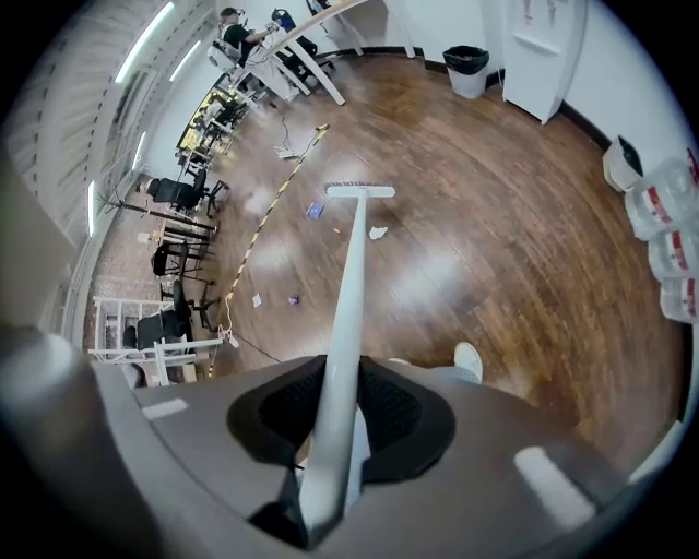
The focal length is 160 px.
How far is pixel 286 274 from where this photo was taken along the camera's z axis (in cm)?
109.7

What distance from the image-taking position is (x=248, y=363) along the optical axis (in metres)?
1.283

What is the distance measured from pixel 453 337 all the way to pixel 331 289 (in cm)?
63.6

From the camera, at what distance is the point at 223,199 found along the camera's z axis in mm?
2065

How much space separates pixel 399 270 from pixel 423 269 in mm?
107

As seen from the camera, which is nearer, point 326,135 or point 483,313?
point 483,313

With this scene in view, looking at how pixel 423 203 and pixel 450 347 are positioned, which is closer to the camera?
pixel 450 347

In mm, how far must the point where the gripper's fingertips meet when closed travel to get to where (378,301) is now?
677

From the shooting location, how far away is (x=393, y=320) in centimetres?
71.6

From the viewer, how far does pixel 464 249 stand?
1.940ft

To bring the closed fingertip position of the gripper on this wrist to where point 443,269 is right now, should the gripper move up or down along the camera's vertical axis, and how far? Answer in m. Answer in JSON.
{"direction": "up", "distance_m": 0.081}

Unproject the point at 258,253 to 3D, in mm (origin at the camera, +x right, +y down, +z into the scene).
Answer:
(-755, -188, 1310)

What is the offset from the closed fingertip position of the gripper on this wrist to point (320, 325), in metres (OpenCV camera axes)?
(-0.141, 0.235, 0.809)

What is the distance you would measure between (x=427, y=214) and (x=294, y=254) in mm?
832

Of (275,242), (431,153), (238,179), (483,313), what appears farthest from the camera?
(238,179)

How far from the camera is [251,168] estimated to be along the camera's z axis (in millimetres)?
1673

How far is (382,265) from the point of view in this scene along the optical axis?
767 millimetres

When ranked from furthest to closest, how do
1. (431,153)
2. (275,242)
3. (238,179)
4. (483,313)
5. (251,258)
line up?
(238,179)
(251,258)
(275,242)
(431,153)
(483,313)

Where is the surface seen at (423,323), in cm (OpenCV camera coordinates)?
(32.7, 20.5, 65.0)

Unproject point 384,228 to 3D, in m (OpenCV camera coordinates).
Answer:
(0.188, -0.230, 0.777)

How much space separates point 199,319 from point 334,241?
9.115ft

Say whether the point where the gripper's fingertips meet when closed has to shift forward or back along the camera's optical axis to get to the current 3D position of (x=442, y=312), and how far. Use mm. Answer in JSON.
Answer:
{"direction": "forward", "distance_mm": 510}

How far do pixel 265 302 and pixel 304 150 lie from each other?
4.289 ft

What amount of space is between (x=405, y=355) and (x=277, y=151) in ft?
6.763

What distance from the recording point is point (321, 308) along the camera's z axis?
923 millimetres

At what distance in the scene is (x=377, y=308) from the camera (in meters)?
0.759

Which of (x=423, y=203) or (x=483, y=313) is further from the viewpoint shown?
(x=423, y=203)
